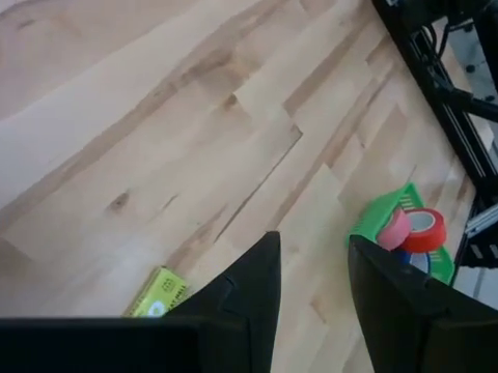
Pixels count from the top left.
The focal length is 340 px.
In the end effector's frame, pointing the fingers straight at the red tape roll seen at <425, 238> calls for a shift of 15.8 cm to the right and 13.6 cm down.
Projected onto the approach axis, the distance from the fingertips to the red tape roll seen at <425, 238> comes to 26.3 cm.
